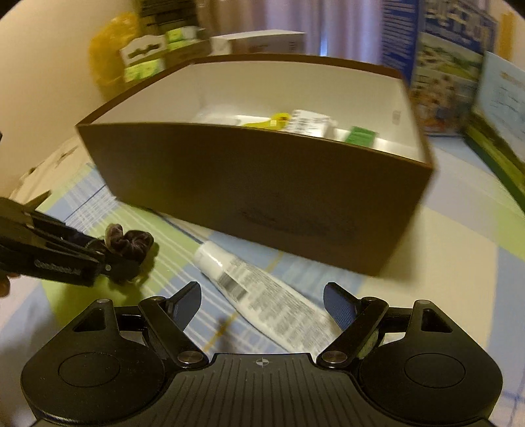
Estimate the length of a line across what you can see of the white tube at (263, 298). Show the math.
True size ≈ 4.1 cm
Edges: (248, 322), (277, 278)
Apparent size = √((277 - 248)² + (322 - 278)²) = 53 px
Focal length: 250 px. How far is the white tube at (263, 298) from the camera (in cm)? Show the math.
Distance from the camera = focal length × true size / apparent size = 250 × 4.1 / 53 = 19.3 cm
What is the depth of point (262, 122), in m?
0.35
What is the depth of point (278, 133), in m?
0.13
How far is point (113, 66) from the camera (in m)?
1.00
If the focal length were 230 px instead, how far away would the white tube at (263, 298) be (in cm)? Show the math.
Distance from the camera = focal length × true size / apparent size = 230 × 4.1 / 53 = 17.8 cm
